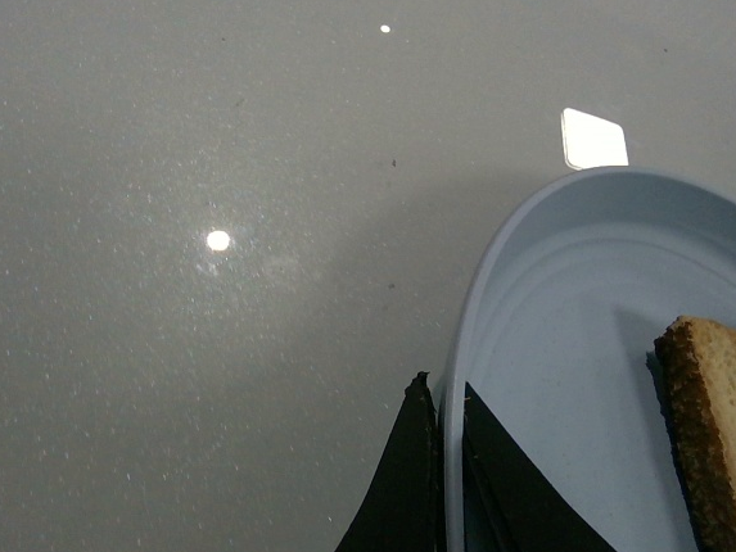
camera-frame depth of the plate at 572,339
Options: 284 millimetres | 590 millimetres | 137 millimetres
137 millimetres
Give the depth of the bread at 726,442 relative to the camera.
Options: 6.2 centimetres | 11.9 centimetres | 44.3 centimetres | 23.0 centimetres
11.9 centimetres
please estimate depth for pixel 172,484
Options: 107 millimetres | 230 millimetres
107 millimetres
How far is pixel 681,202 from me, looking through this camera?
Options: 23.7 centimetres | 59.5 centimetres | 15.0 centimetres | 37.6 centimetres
15.0 centimetres
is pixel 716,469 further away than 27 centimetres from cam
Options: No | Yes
No
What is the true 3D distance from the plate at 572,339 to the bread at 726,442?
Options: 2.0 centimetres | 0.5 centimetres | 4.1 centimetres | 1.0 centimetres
4.1 centimetres
